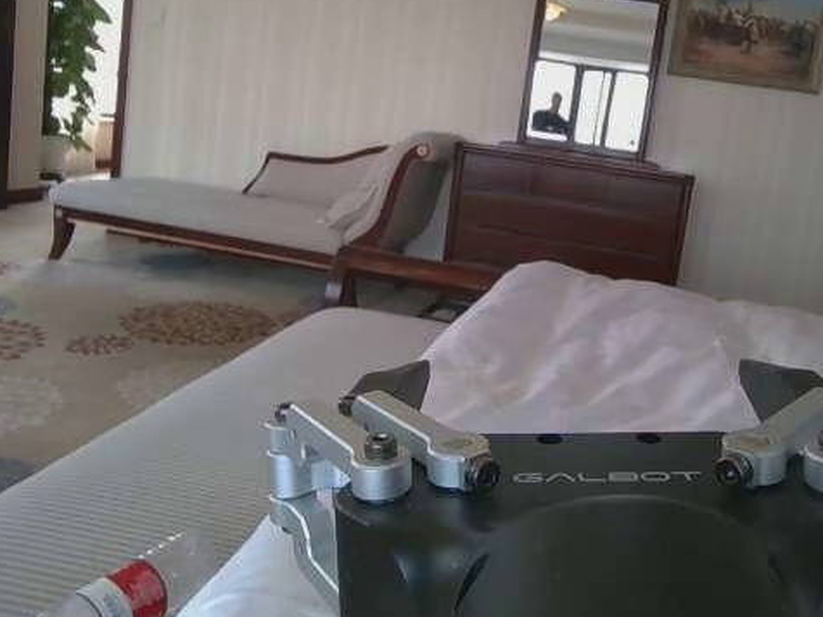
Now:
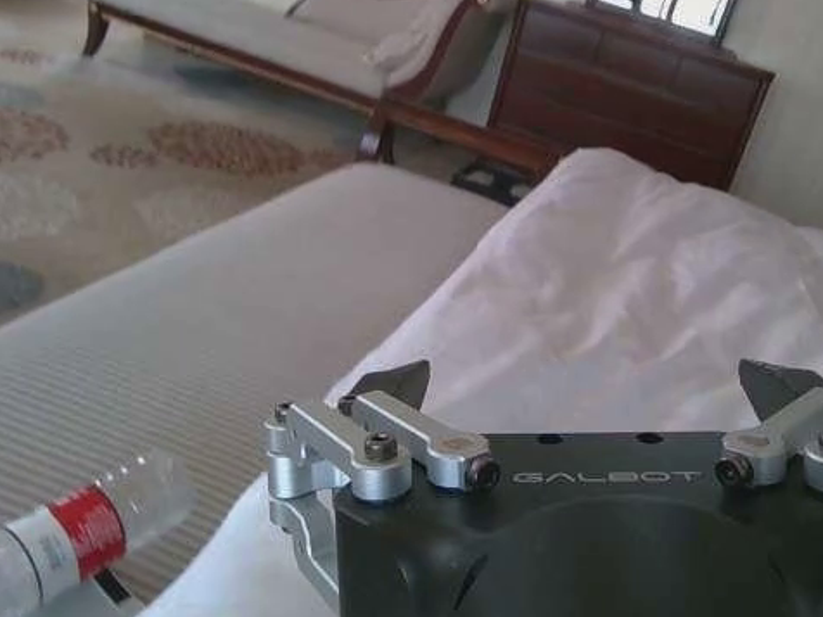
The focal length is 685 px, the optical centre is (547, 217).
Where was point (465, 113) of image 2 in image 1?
[421, 253]
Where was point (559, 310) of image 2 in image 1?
[500, 380]
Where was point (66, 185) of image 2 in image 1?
[46, 378]
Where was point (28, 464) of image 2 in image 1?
[73, 569]
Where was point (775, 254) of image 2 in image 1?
[694, 322]
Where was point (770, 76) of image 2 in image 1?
[691, 179]
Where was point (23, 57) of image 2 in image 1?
out of view
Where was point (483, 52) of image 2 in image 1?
[430, 199]
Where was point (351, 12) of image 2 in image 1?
[304, 182]
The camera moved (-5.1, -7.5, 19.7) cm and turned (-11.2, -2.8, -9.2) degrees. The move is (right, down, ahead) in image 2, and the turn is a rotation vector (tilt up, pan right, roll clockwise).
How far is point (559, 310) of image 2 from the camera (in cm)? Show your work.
Same point in image 1: (500, 380)
Lens distortion: small
Without the rotation = (500, 380) rotated by (11.2, 2.8, 9.2) degrees = (520, 237)
Shift in y = 237 - 310 = -73 px
Pixels from centre = 237 - 217 = 20 px
Depth = (focal length × move down - pixels from centre × move ahead) / shift = (685 × (-7.5) - 20 × 19.7) / (-73) = (-5137.5 - 394) / (-73) = -5531.5 / (-73) = 75.8 cm
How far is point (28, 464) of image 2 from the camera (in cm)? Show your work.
Same point in image 1: (73, 569)
Lens distortion: small
Without the rotation = (73, 569) rotated by (11.2, 2.8, 9.2) degrees = (114, 338)
Shift in y = 338 - 464 = -126 px
Pixels from centre = 338 - 217 = 121 px
Depth = (focal length × move down - pixels from centre × move ahead) / shift = (685 × (-7.5) - 121 × 19.7) / (-126) = (-5137.5 - 2383.7) / (-126) = -7521.2 / (-126) = 59.7 cm
